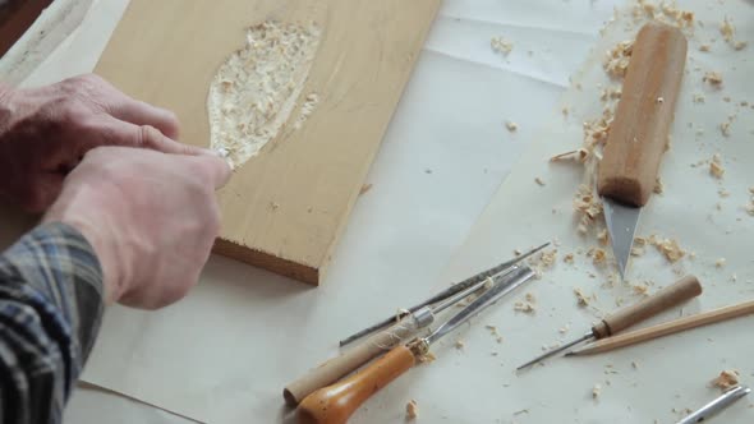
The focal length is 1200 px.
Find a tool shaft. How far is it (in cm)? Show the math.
Position in the image: (447, 294)
Endpoints: (340, 345), (547, 243)
Span in pixels = √((547 - 340)² + (345 - 243)²) = 231 px
Real span ≈ 15.8 cm
Depth = focal length × real span / span in pixels = 1200 × 15.8 / 231 = 82.1 cm
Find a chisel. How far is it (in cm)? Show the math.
Position in the image: (640, 133)
Endpoints: (620, 273), (663, 26)
Span in pixels = √((663 - 620)² + (273 - 26)²) = 251 px
Real span ≈ 18.2 cm
Depth = focal length × real span / span in pixels = 1200 × 18.2 / 251 = 87.0 cm
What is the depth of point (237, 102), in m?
0.886
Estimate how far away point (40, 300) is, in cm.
61.2
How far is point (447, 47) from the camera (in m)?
0.960
